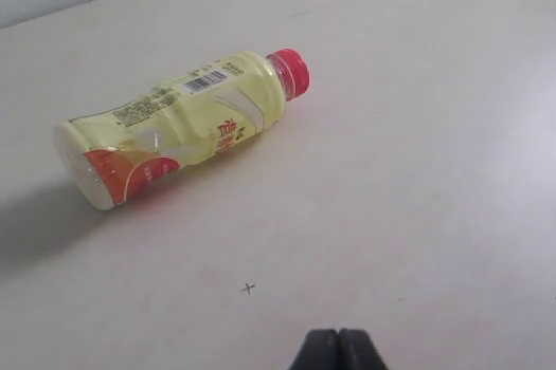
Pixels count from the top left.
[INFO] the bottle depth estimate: 0.369 meters
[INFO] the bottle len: 0.203 meters
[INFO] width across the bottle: 0.060 meters
